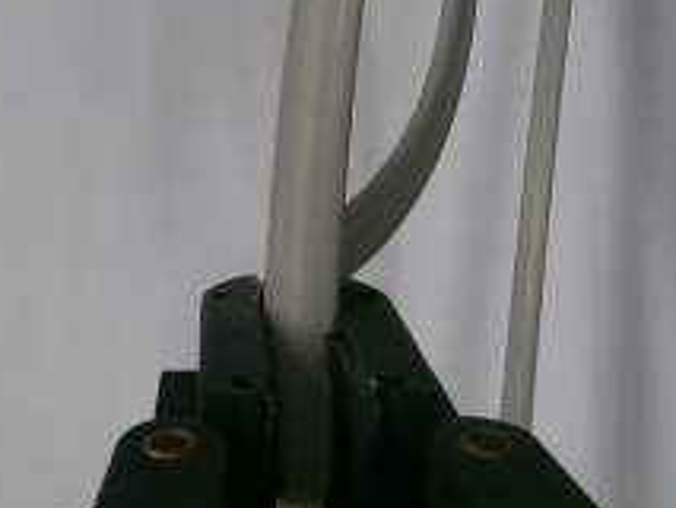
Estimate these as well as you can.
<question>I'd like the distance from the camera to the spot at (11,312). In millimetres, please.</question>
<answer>337</answer>
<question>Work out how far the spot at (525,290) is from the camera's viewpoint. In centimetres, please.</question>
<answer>21.6</answer>
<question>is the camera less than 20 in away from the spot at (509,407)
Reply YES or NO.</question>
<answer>YES</answer>
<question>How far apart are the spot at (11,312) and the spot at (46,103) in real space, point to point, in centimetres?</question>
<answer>11.7</answer>
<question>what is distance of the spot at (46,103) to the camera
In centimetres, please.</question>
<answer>36.3</answer>
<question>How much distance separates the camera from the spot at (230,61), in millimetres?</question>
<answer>299</answer>
